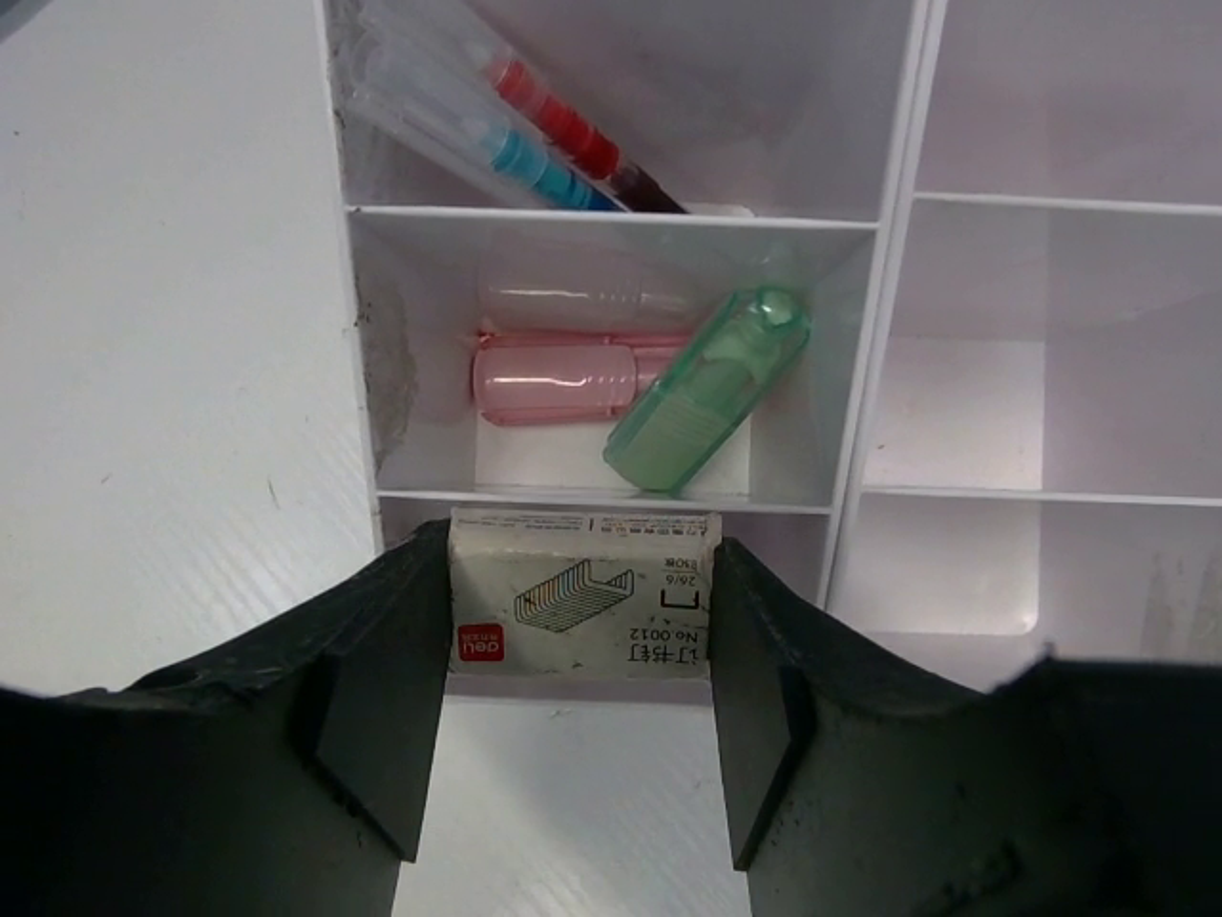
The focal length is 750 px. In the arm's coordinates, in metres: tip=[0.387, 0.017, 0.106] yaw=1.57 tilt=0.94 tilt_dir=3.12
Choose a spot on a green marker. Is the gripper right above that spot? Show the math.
Green marker: at (718, 377)
Spot straight below the gripper: (580, 549)
Offset right in the image ≈ 0.032 m
Offset up in the image ≈ 0.039 m
Image right, in the arm's axes = (cos(yaw), sin(yaw)) = (cos(1.57), sin(1.57)) = (0.001, 1.000)
Image up, in the arm's axes = (-sin(yaw), cos(yaw)) = (-1.000, 0.001)
Move = offset right · image right + offset up · image up = 0.032 · (0.001, 1.000) + 0.039 · (-1.000, 0.001) = (-0.039, 0.032) m
Goal = tip + move = (0.387, 0.017) + (-0.039, 0.032) = (0.348, 0.049) m
Distance to move = √((-0.039)² + 0.032²) = 0.050 m
Lined up (within 0.02 m)? 0.050 ≥ 0.02, so no
